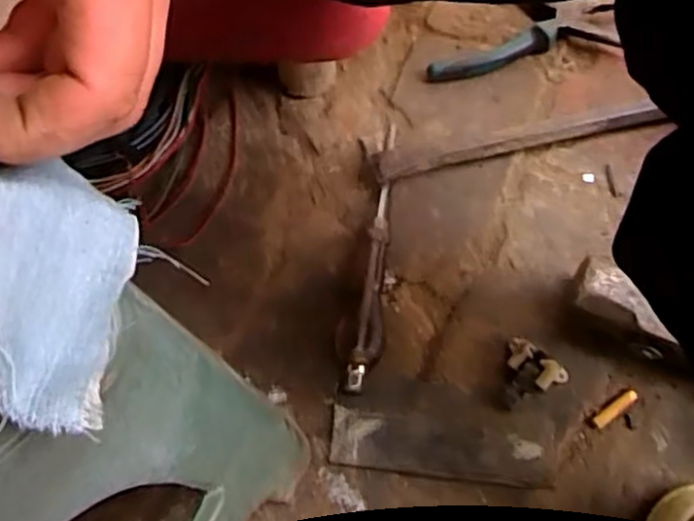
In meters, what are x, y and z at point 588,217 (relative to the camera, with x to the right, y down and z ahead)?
(0.173, -0.031, 0.529)

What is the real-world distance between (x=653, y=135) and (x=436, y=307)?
0.213 meters

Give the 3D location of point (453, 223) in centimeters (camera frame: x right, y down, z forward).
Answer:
(7.8, -2.7, 53.8)

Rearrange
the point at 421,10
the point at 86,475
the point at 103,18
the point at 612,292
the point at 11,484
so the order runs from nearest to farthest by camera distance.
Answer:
the point at 103,18 → the point at 11,484 → the point at 86,475 → the point at 612,292 → the point at 421,10

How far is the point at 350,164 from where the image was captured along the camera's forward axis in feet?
1.844

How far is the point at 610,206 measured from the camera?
53.3cm

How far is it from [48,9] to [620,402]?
403 millimetres

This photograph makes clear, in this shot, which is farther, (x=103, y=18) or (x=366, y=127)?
(x=366, y=127)

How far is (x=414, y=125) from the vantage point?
569 millimetres

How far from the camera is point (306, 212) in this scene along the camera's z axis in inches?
21.69

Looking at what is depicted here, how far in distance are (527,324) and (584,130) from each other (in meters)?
0.159

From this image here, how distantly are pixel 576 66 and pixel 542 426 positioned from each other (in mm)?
293

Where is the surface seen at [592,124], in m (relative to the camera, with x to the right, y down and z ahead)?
(0.181, -0.100, 0.545)

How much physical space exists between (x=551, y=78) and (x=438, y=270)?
188 mm

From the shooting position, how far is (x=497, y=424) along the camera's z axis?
1.523 ft

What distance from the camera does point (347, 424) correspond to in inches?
18.50

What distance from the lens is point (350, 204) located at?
0.551 m

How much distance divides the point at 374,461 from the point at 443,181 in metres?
0.214

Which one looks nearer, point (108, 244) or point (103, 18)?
point (103, 18)

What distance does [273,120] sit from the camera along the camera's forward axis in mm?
577

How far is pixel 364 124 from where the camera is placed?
57.9 cm

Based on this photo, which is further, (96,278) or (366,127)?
(366,127)

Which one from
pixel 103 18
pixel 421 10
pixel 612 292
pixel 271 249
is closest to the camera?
pixel 103 18
